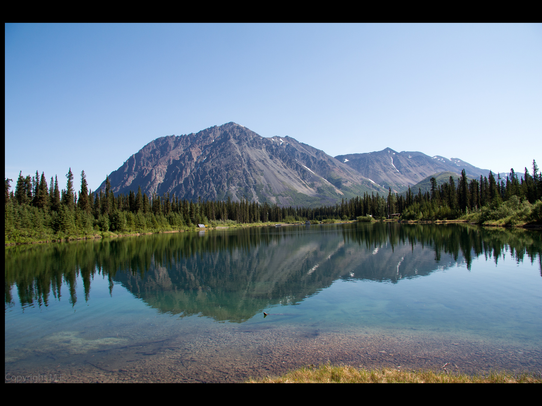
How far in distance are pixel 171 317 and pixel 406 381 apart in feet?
38.5

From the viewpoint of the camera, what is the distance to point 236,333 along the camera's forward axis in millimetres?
12370

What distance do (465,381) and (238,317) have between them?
10.1 m

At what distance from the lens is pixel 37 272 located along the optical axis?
92.0 feet

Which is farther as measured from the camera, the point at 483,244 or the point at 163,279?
the point at 483,244

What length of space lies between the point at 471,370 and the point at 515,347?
293 cm

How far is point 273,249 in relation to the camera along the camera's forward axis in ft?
149

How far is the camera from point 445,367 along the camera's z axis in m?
8.46

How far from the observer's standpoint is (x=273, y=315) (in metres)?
14.6

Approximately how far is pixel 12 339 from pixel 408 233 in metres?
64.1

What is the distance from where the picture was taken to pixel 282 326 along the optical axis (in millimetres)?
12945

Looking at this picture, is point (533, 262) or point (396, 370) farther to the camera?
point (533, 262)

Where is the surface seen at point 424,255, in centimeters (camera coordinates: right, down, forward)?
(1663, 573, 3130)

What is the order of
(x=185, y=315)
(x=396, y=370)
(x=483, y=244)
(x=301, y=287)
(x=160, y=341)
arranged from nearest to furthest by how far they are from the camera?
(x=396, y=370)
(x=160, y=341)
(x=185, y=315)
(x=301, y=287)
(x=483, y=244)

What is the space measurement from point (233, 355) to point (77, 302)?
45.6 feet

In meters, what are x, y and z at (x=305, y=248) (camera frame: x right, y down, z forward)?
(5.25, 7.01, 44.84)

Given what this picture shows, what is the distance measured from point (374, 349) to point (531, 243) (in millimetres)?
37499

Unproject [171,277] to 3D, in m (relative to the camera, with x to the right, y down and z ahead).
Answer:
(-8.62, 6.54, 25.44)

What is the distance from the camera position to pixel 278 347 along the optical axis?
1050 centimetres

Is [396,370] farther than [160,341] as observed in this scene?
No

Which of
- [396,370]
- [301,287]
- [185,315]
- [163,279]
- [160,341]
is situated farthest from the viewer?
[163,279]

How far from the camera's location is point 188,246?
52.6m

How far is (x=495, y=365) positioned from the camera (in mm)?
8561
